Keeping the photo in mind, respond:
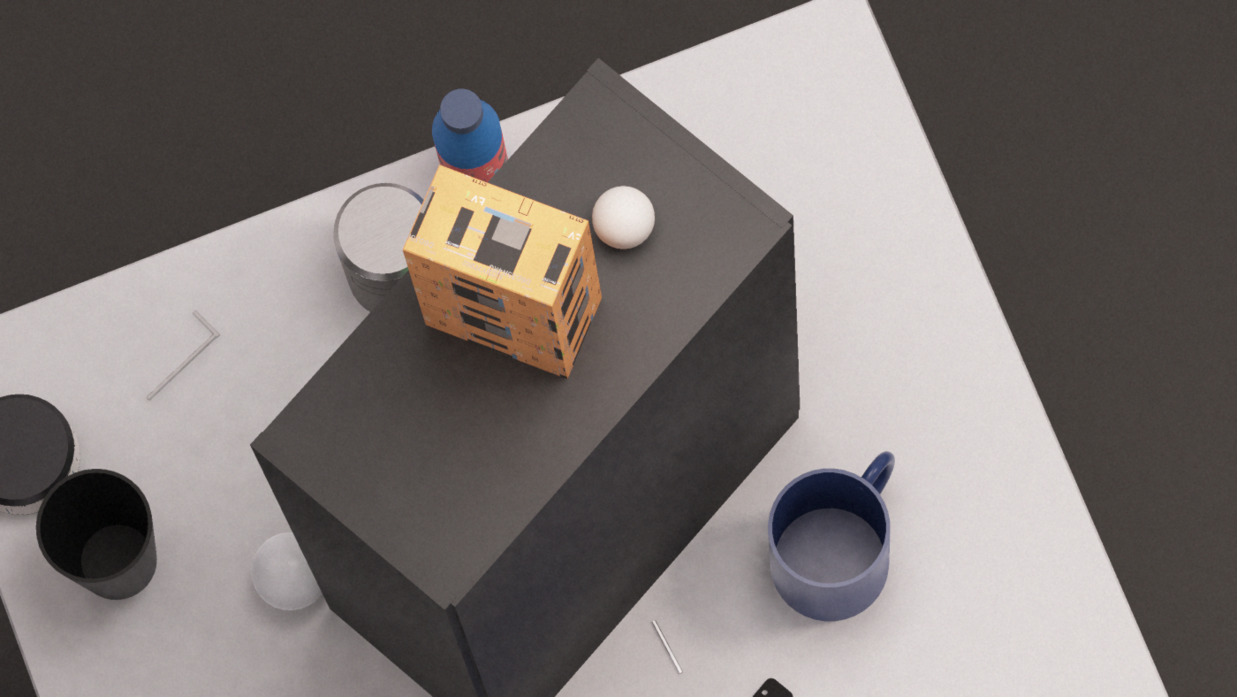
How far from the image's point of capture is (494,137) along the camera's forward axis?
11.231 ft

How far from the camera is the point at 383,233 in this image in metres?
3.415

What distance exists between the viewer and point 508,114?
441.5 cm

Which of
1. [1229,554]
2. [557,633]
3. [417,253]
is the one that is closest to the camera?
[417,253]

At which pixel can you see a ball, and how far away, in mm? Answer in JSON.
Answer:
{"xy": [284, 574], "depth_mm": 3407}

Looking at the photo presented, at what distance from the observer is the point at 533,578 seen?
10.144 feet

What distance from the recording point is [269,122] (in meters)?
4.424

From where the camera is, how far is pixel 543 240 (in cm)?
284.3

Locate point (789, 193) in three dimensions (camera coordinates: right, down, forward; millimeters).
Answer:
(128, -116, 3524)

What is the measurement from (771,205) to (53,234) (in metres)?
1.522

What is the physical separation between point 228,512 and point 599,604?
1.035 ft

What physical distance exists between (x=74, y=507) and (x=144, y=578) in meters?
0.074

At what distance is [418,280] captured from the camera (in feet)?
9.525

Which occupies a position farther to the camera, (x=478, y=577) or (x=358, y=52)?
(x=358, y=52)

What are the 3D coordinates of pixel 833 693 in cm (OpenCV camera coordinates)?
(15.6, 25.0, 342.1)

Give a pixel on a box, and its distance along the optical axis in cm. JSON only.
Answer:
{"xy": [504, 271], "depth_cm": 283.8}

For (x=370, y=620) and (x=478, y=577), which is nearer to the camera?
(x=478, y=577)

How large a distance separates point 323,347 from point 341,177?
35.92 inches

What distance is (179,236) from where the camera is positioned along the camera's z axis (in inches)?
173.16
